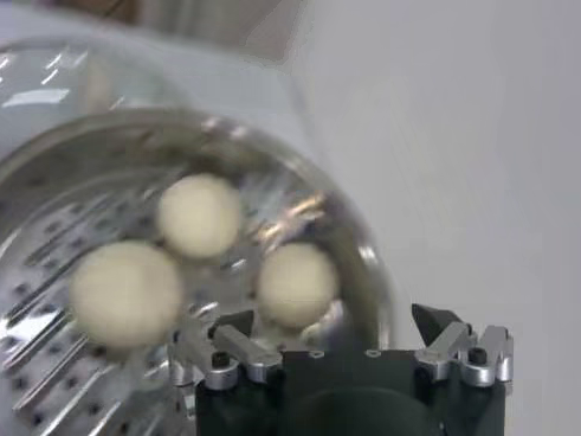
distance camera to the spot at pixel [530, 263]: 41 cm.
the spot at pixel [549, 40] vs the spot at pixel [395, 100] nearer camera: The spot at pixel [549, 40].
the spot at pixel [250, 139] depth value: 36 cm.
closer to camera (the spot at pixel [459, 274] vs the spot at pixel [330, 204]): The spot at pixel [330, 204].
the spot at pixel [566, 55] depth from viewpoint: 39 cm.
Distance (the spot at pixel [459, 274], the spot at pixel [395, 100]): 28 cm.
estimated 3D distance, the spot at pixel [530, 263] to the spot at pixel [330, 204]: 24 cm.
